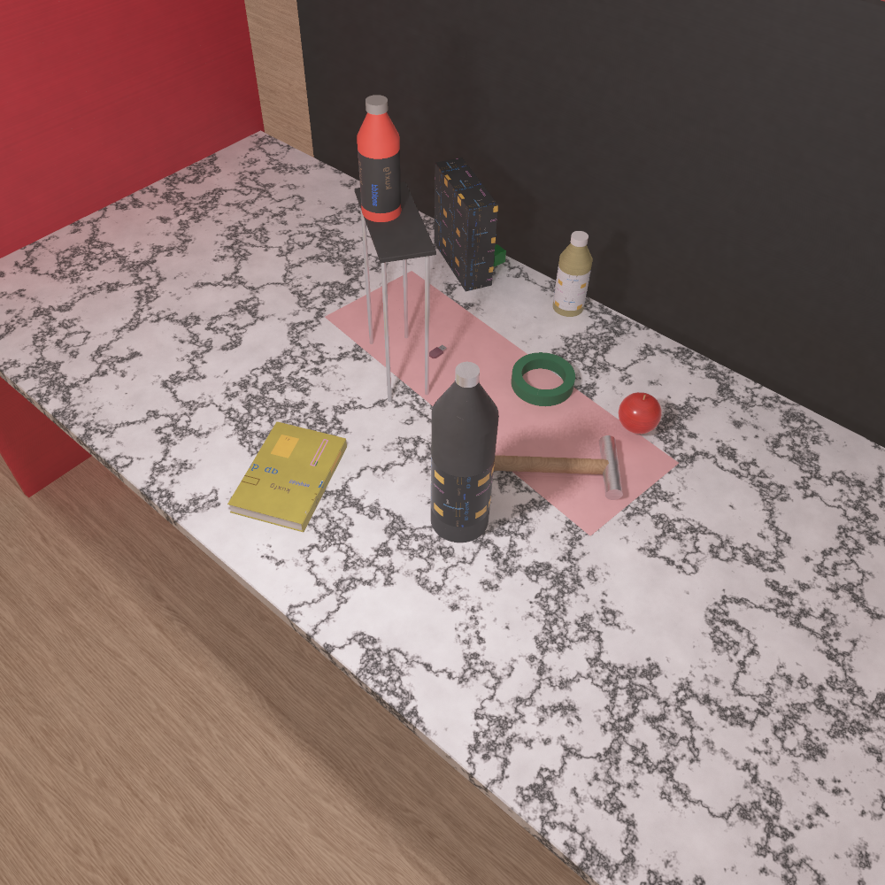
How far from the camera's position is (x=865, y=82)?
1229 mm

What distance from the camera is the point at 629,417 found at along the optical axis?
52.56 inches

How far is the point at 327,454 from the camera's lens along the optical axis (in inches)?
51.37

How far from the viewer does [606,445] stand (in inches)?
52.00

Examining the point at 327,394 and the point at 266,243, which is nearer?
the point at 327,394

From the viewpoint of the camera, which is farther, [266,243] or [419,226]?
[266,243]

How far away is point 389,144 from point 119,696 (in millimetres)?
1232

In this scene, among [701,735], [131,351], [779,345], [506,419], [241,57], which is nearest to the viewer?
[701,735]

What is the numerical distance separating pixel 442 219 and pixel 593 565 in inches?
30.65

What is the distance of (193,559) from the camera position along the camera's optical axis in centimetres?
191.4

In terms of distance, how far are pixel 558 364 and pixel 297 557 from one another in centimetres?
56.8

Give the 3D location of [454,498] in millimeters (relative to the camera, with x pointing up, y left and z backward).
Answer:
(-78, -17, -1146)

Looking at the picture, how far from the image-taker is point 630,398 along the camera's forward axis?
1344 mm

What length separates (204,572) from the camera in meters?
1.893

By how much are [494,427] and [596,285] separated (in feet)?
2.822

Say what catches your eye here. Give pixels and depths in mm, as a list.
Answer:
- box (465, 223): 1511 mm
- bottle (463, 457): 1077 mm

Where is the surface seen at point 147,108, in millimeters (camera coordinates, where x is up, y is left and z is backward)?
(702, 620, -1739)

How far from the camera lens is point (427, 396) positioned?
4.662 feet
